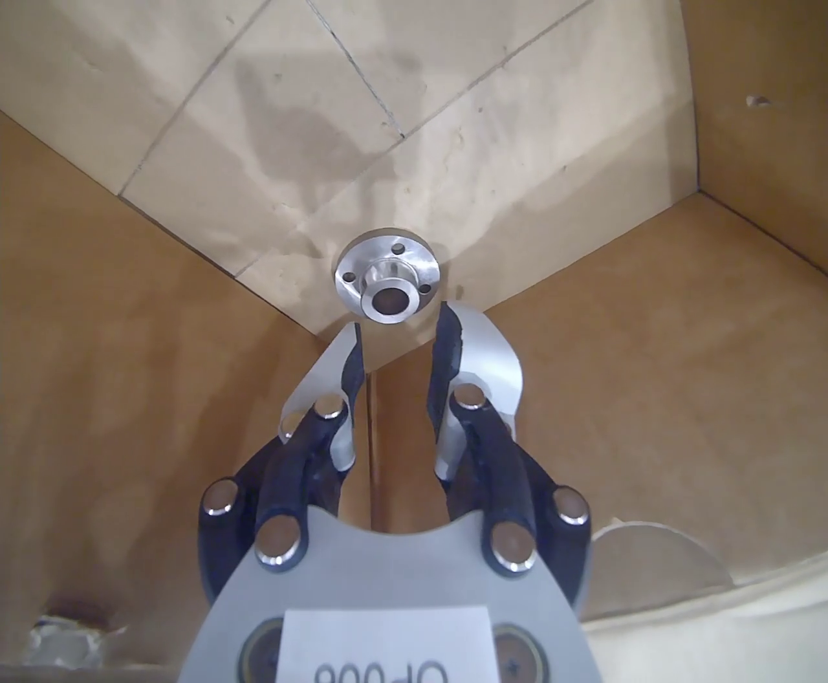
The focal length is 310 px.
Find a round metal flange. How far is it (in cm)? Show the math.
Pixel: (386, 275)
Opposite edges: (345, 303), (429, 247)
Span in the image = sqrt((429 - 345)^2 + (303 - 247)^2) = 101 px
True span ≈ 5.4 cm
Depth = focal length * true span / span in the image = 310 * 5.4 / 101 = 16.6 cm
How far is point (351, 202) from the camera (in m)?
0.143
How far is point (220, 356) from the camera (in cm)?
13.8
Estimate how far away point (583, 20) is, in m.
0.100
